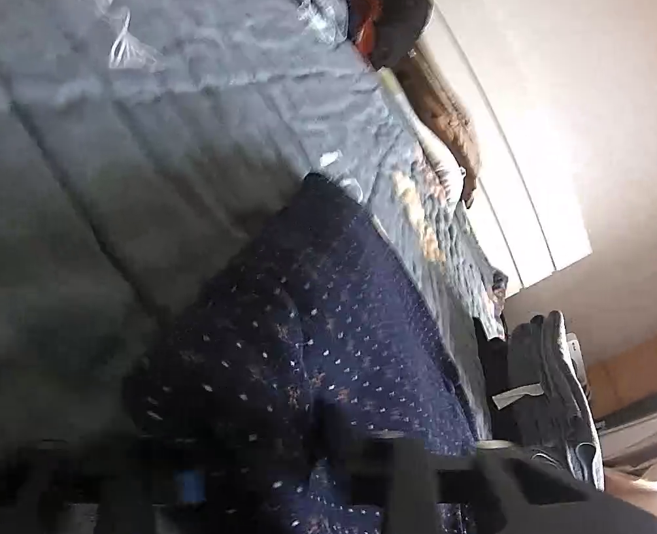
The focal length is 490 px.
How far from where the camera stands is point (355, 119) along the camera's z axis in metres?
0.72

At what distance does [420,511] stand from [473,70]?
1.78 meters

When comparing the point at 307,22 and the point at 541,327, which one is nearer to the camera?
the point at 307,22

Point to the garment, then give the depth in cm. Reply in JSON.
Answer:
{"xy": [323, 334], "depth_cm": 15.6}

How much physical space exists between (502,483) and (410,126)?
1.39 m

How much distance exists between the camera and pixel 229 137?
27.4cm

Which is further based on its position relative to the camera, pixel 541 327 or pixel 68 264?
pixel 541 327

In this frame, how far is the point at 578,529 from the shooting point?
62 millimetres

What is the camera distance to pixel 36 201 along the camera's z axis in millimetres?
127

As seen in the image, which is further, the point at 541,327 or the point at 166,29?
the point at 541,327

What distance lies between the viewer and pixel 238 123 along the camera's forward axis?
29.7 centimetres

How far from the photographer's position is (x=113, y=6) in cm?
21.2

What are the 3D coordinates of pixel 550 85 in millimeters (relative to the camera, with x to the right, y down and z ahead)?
(846, -680, 1613)

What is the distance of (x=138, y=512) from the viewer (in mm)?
66

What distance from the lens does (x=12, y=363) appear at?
0.323 feet

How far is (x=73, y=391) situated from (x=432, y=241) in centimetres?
86.5

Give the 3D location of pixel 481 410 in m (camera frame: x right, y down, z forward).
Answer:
(0.217, 0.195, 0.640)

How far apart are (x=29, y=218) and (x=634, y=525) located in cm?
16.1
